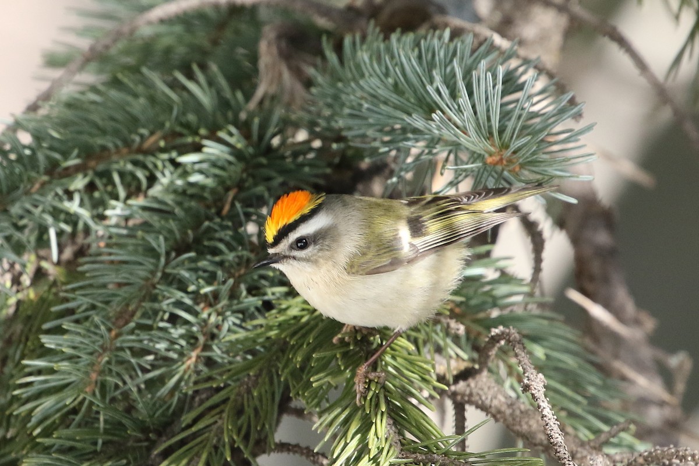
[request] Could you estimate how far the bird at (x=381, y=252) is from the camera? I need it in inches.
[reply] 10.7
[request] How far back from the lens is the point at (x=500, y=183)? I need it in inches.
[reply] 9.6
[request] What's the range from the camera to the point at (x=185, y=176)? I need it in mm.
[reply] 261
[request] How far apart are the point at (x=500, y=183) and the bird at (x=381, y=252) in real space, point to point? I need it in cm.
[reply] 4.4
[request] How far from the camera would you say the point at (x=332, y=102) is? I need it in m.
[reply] 0.269
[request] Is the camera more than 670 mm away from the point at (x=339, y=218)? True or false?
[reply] false
